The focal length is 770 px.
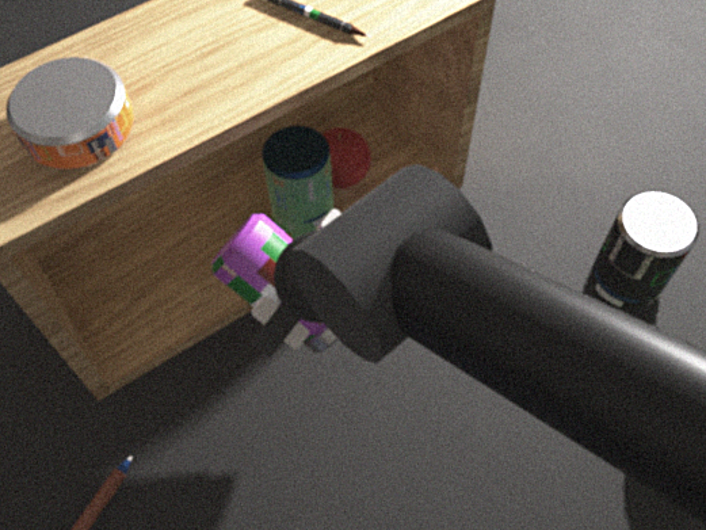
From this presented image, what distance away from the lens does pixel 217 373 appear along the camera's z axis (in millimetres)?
777

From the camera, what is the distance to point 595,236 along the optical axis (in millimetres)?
854

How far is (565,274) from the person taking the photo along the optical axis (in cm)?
83.0

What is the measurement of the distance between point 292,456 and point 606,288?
36.0cm

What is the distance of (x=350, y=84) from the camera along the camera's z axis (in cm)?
89.7

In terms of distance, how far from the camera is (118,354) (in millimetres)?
772

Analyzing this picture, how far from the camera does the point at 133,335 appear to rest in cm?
78.2

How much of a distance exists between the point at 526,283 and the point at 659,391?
79 millimetres

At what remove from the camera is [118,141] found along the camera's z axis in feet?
1.860

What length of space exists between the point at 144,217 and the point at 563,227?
1.518 ft

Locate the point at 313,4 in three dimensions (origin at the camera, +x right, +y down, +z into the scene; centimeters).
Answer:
(-3.3, -21.8, 65.3)

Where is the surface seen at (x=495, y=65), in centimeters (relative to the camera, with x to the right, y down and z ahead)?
(18.0, -25.2, 98.8)

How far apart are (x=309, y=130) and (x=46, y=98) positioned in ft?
0.884

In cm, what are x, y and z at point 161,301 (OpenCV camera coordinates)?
(-19.9, 3.8, 80.2)

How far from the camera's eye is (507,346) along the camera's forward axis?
332 mm

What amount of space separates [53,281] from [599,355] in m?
0.659

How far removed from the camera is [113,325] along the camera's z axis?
2.587ft
